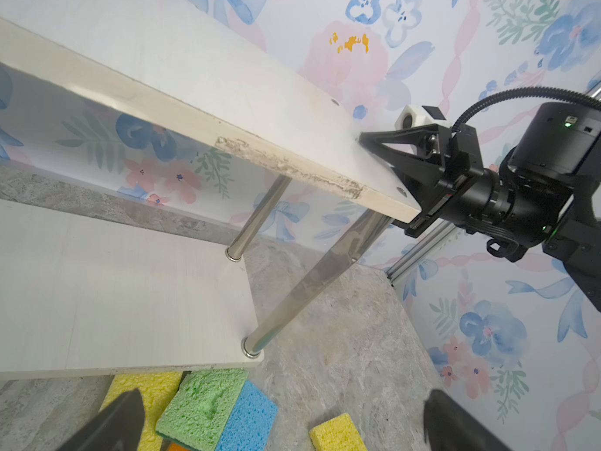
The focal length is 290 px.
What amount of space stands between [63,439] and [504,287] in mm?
908

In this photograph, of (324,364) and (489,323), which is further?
(489,323)

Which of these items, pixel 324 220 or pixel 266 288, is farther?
pixel 324 220

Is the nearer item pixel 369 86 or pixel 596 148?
pixel 596 148

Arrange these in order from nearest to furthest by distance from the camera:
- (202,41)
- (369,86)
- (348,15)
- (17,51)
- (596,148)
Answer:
(17,51) < (202,41) < (596,148) < (348,15) < (369,86)

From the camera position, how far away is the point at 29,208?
0.35 meters

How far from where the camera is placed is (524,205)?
294 millimetres

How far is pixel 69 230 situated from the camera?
0.36 metres

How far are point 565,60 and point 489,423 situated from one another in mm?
771

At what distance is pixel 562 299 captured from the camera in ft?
2.23

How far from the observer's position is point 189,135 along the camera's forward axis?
14.3cm

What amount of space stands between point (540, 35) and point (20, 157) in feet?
3.15

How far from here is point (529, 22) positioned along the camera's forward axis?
1.901 feet

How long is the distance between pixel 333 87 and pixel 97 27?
473 millimetres

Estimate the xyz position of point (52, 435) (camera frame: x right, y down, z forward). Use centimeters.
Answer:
(-25.4, 20.0, 27.4)

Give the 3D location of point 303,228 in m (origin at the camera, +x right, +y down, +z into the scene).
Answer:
(0.006, 0.010, 0.773)

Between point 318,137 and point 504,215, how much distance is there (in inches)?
8.03

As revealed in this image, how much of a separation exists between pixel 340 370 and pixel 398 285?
505 millimetres

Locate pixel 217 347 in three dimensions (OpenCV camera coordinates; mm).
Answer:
(-110, 151, 374)

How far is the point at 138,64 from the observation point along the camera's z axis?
5.18 inches

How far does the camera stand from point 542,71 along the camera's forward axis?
65.6cm

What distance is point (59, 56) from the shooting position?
109 millimetres

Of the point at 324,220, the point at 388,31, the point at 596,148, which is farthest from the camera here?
the point at 324,220
